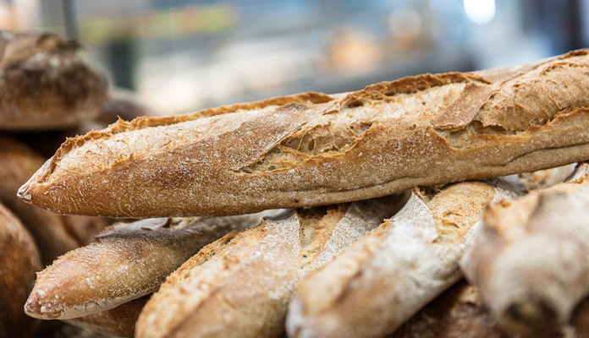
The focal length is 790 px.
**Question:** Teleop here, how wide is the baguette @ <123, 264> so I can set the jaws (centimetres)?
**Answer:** My estimate is 5.9 cm.

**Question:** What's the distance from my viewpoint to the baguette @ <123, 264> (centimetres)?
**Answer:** Depth: 60.9 cm.

